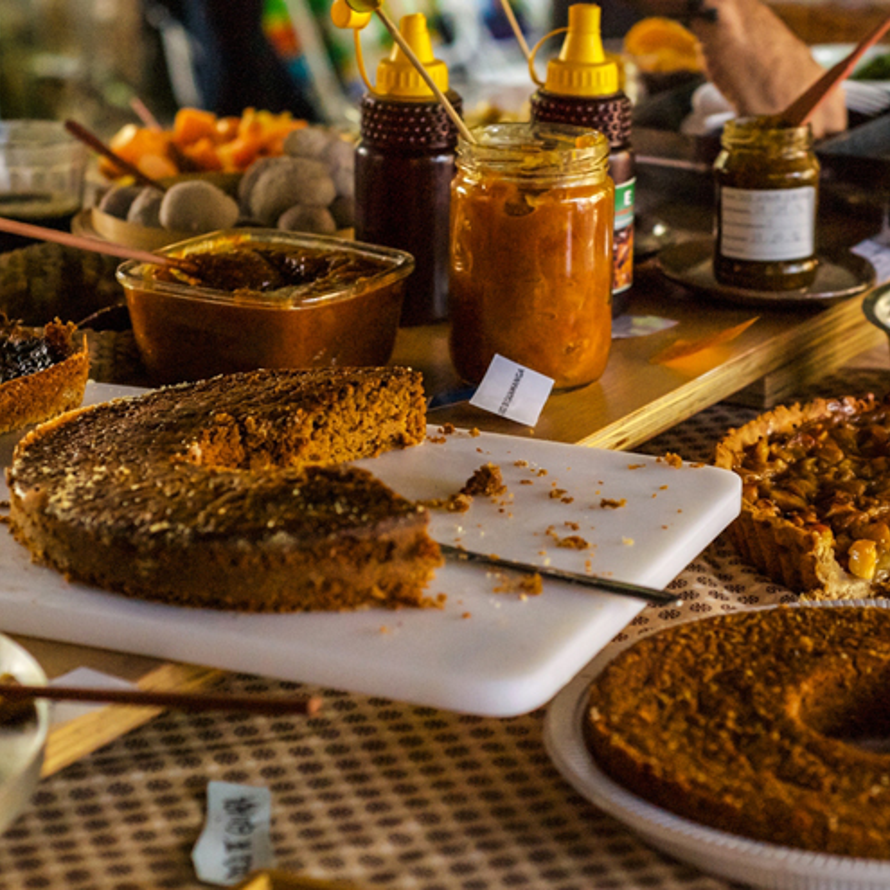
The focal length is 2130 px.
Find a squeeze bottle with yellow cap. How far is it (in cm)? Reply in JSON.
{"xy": [409, 169], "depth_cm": 131.0}
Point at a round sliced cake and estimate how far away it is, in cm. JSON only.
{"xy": [231, 491], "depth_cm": 97.9}
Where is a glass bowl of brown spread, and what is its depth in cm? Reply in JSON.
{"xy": [265, 304], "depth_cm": 117.0}
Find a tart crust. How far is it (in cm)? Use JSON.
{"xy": [871, 491], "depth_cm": 116.7}
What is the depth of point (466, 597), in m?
0.974
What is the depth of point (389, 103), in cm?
130.0
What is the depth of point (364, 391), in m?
1.104
